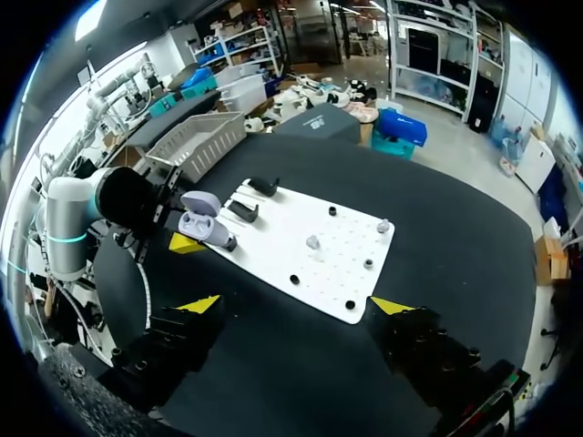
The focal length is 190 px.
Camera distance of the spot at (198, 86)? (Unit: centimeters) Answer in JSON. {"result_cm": 151}
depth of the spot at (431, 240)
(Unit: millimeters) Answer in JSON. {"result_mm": 245}
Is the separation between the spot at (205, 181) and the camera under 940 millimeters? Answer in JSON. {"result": true}
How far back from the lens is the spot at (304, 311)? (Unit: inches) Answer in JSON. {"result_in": 9}
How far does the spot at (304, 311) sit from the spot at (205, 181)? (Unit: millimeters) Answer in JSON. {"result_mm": 383}
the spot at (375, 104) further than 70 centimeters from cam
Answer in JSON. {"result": true}
